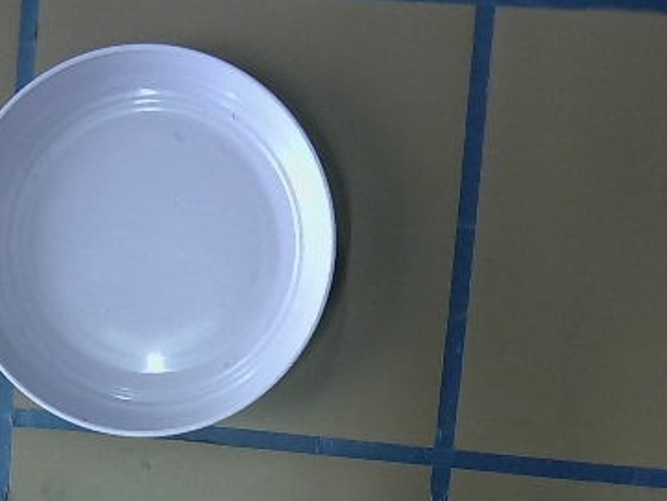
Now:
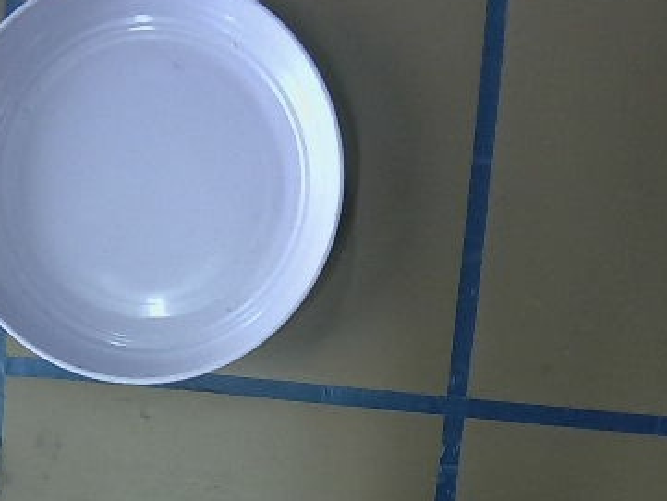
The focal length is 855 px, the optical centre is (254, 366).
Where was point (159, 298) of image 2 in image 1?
[161, 354]
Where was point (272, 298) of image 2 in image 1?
[268, 355]
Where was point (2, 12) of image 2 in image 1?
[14, 85]
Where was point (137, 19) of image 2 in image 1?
[142, 92]
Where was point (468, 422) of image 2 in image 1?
[454, 472]
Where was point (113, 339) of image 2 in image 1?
[117, 392]
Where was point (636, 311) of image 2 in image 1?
[612, 368]
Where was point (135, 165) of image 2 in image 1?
[139, 228]
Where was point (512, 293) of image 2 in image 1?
[495, 350]
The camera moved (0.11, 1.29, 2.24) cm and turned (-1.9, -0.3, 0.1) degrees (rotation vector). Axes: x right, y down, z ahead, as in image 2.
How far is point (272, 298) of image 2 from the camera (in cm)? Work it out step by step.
In image 1: (268, 355)
Lens distortion: small
Corrected for the turn = (268, 355) rotated by (1.9, 0.3, -0.1) degrees = (272, 327)
Parallax in y = 327 - 298 = 29 px
Pixels from centre = 327 - 366 = -39 px
Depth = (focal length * move down - pixels from centre * move ahead) / parallax = (855 * 1.29 - (-39) * 2.24) / 29 = (1102.95 - (-87.36)) / 29 = 1190.31 / 29 = 41.0 cm
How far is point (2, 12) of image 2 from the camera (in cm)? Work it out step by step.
In image 1: (14, 85)
Lens distortion: small
Corrected for the turn = (14, 85) rotated by (1.9, 0.3, -0.1) degrees = (16, 54)
Parallax in y = 54 - 12 = 42 px
Pixels from centre = 54 - 366 = -312 px
Depth = (focal length * move down - pixels from centre * move ahead) / parallax = (855 * 1.29 - (-312) * 2.24) / 42 = (1102.95 - (-698.88)) / 42 = 1801.83 / 42 = 42.9 cm
